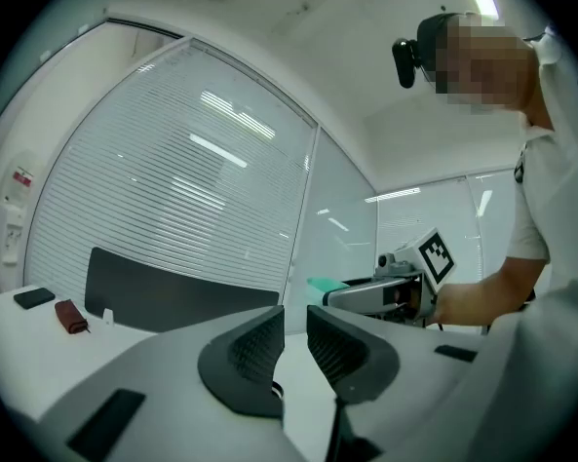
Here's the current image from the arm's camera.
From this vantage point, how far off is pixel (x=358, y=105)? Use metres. 1.749
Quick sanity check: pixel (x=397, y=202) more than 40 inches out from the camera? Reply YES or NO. YES
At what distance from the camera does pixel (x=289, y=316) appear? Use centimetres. 77.4
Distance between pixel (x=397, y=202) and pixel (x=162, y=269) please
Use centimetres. 227.2
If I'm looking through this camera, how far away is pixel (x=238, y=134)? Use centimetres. 70.4
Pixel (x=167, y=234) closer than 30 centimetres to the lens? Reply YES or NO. NO
